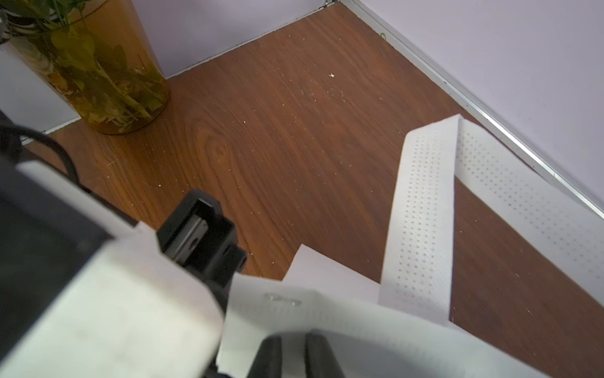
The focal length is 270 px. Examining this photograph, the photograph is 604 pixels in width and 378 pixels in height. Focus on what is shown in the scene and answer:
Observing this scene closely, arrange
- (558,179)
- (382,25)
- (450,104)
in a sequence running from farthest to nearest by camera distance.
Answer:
(382,25), (450,104), (558,179)

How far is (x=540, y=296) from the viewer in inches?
13.55

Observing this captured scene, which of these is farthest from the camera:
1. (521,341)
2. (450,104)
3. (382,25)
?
(382,25)

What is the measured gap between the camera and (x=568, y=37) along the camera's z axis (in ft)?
1.14

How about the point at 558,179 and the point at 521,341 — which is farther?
the point at 558,179

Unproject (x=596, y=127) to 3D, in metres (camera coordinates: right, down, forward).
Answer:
(0.349, -0.068, 0.361)

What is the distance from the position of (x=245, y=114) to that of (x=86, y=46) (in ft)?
0.75

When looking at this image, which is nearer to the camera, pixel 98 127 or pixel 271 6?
pixel 98 127

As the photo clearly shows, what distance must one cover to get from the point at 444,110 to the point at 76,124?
0.63 m

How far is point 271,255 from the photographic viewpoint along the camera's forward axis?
348 mm

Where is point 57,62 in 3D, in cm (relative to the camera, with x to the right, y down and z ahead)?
(-30.8, -14.8, 31.8)

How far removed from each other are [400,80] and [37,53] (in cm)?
53.5

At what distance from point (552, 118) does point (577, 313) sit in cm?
22.7

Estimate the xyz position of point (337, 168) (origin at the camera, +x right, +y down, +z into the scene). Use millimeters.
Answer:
(53, -28, 418)

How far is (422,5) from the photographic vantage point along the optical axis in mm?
481

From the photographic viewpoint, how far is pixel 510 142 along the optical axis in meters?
0.45

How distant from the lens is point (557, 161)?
0.41 m

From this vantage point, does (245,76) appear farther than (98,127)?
Yes

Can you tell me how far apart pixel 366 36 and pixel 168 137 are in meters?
0.43

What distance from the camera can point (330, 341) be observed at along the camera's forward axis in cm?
9.3

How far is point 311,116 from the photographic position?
18.33 inches

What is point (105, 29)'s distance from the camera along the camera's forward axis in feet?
1.08

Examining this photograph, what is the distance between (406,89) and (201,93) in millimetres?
364
